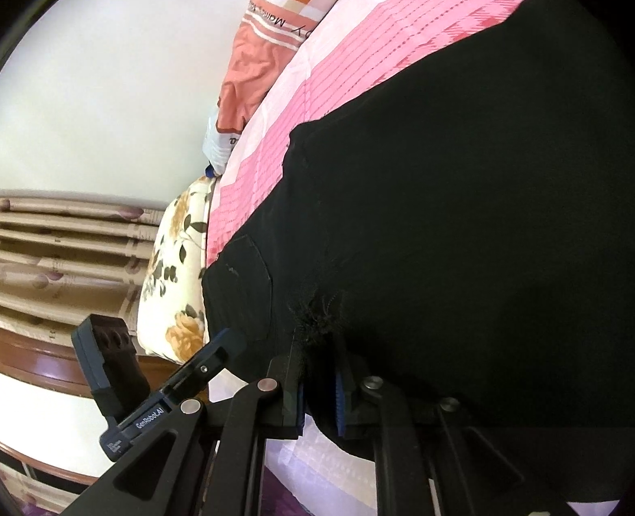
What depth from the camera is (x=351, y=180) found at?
143mm

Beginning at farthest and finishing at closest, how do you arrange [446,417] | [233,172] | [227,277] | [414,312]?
1. [233,172]
2. [227,277]
3. [414,312]
4. [446,417]

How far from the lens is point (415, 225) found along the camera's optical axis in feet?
0.351

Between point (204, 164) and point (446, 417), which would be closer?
point (446, 417)

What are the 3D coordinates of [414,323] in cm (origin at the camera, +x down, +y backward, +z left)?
(2.9, -10.5, -4.3)

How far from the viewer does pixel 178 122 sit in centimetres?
61.1

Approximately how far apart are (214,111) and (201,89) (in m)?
0.081

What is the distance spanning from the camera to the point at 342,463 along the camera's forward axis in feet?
0.390

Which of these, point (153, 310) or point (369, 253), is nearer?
point (369, 253)

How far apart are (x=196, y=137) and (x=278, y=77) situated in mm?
449

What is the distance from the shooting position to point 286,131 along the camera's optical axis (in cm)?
29.9

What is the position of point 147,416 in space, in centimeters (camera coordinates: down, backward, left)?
(9.9, -10.8, 10.8)

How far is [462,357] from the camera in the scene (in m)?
0.084

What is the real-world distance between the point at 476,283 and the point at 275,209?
0.172m

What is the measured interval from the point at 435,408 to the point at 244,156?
0.509 metres

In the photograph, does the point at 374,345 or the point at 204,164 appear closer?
the point at 374,345

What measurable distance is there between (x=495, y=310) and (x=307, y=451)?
0.548 feet

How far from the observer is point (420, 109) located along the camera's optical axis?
102mm

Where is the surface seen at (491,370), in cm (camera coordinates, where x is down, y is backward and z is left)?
(4.2, -7.3, -6.8)

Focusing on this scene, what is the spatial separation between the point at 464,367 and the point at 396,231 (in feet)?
0.228

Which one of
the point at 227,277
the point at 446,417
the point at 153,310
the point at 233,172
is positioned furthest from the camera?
the point at 153,310

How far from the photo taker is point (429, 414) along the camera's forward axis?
0.064 m

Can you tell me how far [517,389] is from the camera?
62mm
